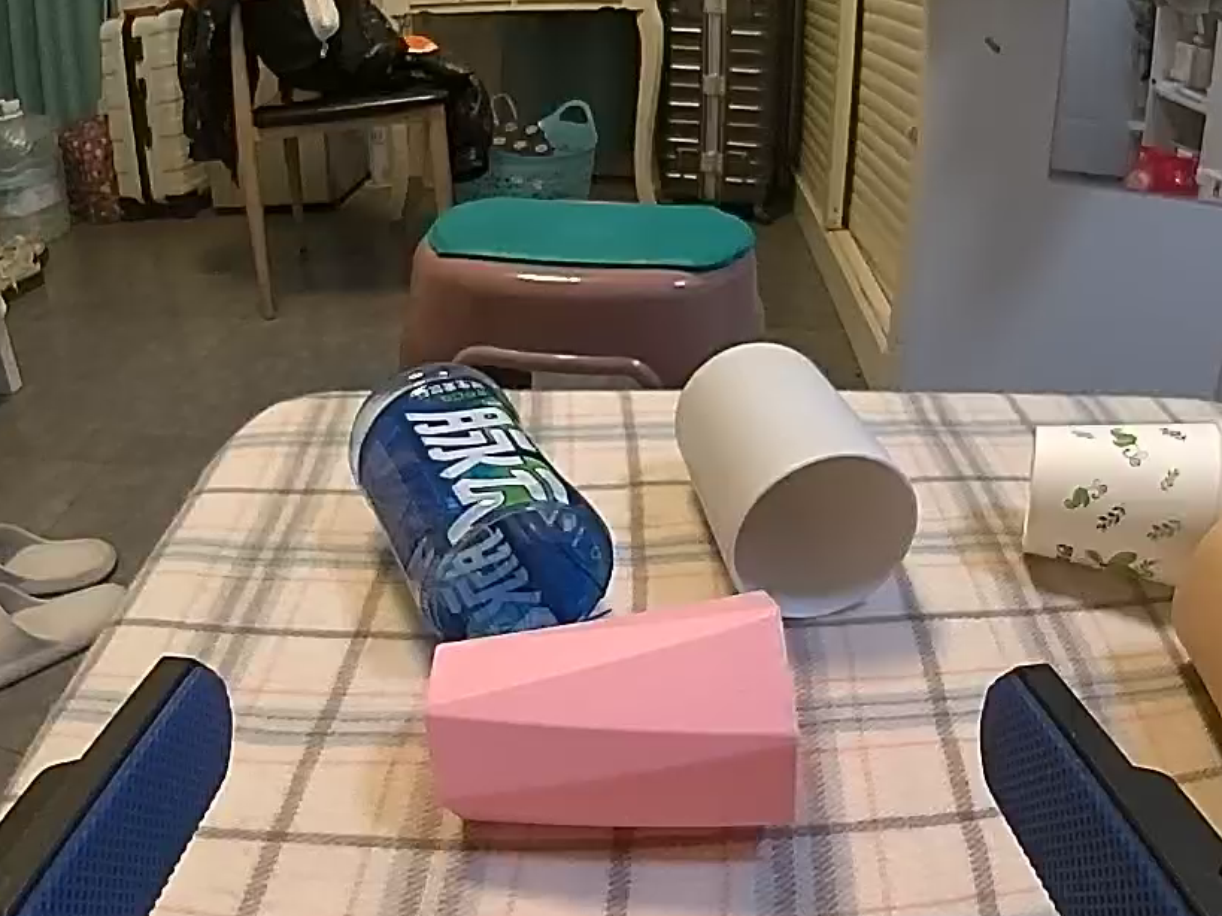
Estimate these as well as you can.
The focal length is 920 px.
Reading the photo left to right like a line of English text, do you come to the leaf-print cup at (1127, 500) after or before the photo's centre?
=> After.
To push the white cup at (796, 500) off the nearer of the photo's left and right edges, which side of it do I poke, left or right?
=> Left.
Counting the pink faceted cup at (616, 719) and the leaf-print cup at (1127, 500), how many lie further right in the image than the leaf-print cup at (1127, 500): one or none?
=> None.
